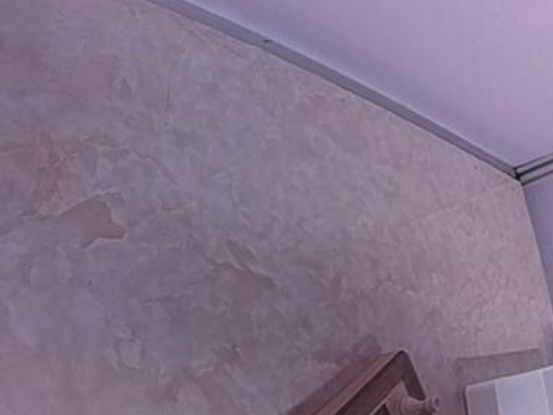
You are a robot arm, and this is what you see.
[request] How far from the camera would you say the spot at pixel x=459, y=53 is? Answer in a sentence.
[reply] The spot at pixel x=459, y=53 sits 56.4 cm from the camera.
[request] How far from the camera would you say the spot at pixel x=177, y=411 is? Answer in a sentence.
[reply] The spot at pixel x=177, y=411 sits 28.6 cm from the camera.
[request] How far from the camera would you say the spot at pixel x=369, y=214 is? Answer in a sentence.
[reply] The spot at pixel x=369, y=214 sits 49.2 cm from the camera.
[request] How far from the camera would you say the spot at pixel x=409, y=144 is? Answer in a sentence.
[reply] The spot at pixel x=409, y=144 sits 60.2 cm from the camera.
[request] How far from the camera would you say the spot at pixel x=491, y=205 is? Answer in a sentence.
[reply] The spot at pixel x=491, y=205 sits 72.7 cm from the camera.
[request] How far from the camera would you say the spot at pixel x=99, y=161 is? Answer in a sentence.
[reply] The spot at pixel x=99, y=161 sits 31.0 cm from the camera.
